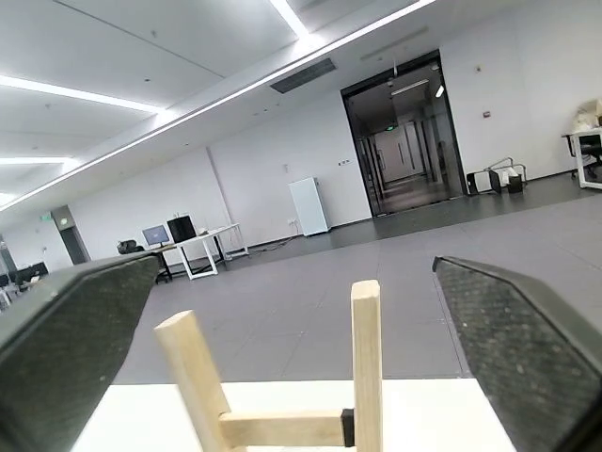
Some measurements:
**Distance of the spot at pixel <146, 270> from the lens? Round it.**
3 in

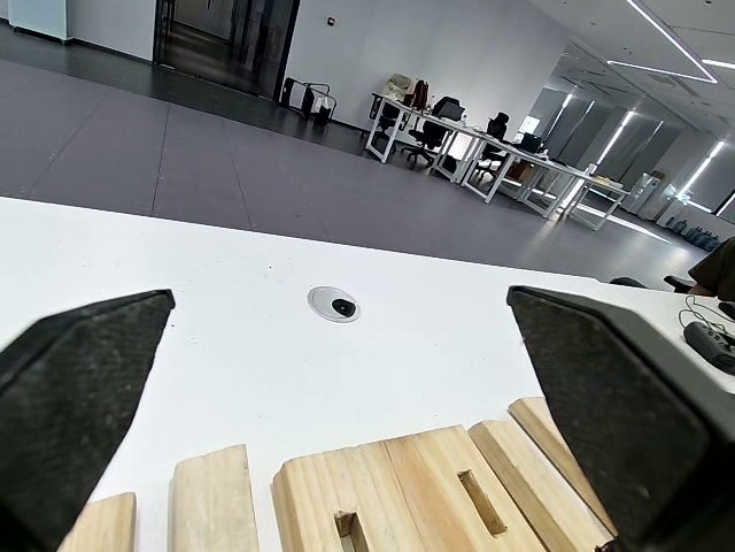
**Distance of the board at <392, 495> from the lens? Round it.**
8 in

